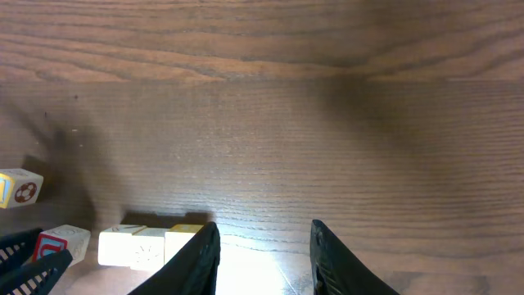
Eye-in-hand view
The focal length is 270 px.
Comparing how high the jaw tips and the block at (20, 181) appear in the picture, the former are lower.
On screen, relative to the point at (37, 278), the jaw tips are higher.
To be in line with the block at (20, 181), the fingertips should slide 9 in left.
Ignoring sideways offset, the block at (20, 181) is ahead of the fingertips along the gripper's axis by 6 in.
